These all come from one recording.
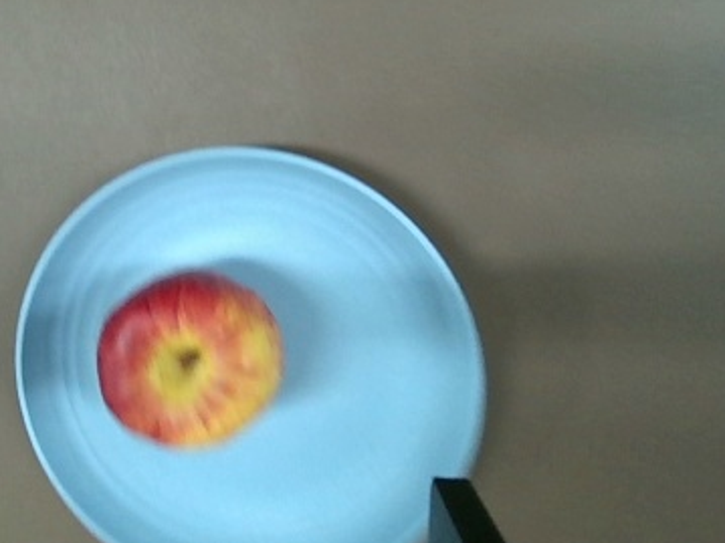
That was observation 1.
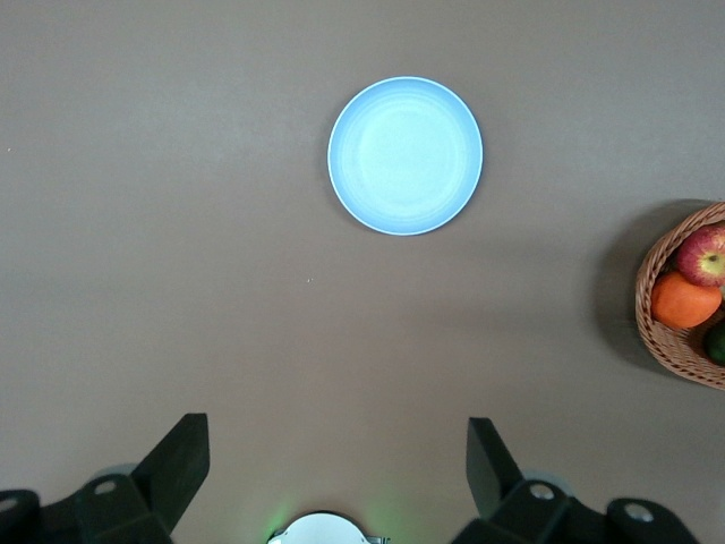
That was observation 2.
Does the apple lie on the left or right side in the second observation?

right

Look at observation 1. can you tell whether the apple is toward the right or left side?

left

